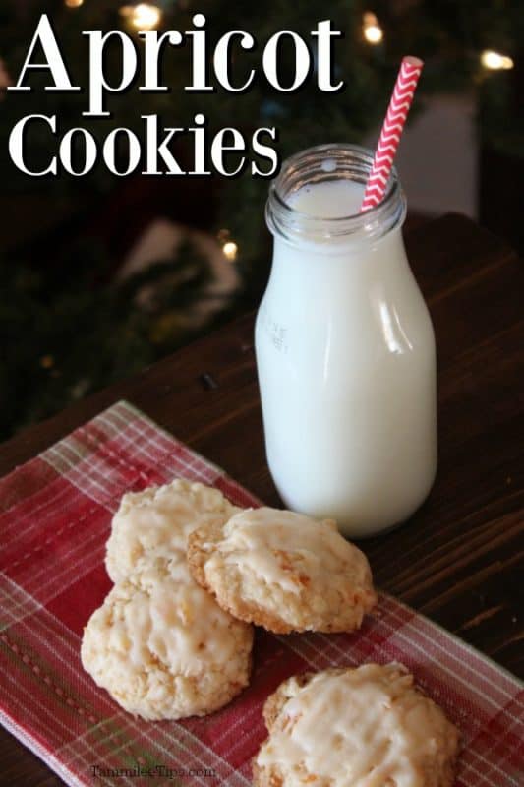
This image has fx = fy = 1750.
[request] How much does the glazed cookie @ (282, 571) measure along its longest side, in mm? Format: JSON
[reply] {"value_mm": 69}
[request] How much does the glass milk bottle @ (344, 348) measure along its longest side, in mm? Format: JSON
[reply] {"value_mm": 141}
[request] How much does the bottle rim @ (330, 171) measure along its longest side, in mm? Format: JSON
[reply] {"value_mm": 48}
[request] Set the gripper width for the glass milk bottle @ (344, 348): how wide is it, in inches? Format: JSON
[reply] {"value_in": 2.5}
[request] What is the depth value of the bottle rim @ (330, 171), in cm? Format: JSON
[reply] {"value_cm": 63.1}
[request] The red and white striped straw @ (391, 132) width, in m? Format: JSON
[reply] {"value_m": 0.007}
